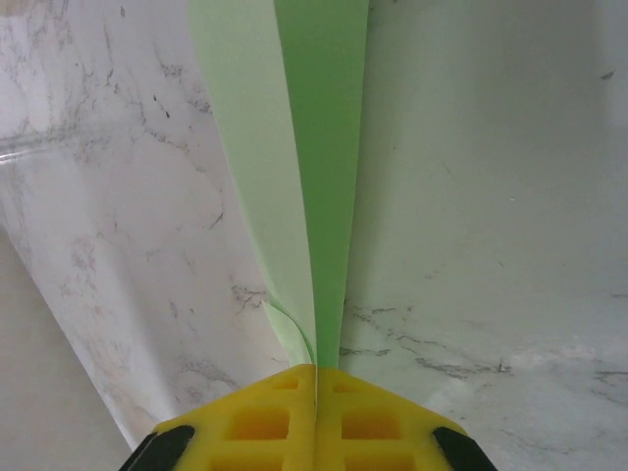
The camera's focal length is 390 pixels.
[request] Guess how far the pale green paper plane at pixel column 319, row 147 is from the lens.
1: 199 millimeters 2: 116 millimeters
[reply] 2
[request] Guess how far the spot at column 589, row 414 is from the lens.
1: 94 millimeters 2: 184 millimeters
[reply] 1
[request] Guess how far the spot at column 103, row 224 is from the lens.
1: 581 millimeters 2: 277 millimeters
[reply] 2
